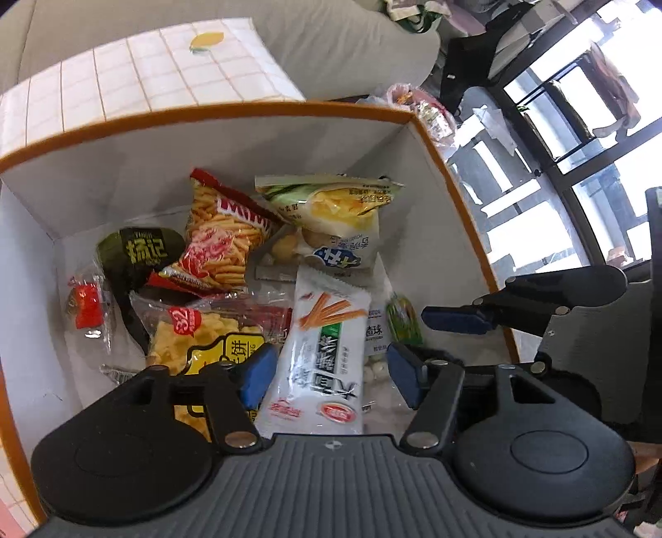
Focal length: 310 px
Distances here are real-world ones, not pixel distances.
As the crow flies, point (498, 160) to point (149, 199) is 73.8 inches.
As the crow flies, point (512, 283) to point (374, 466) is 6.3 inches.
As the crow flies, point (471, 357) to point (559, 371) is 4.6 inches.
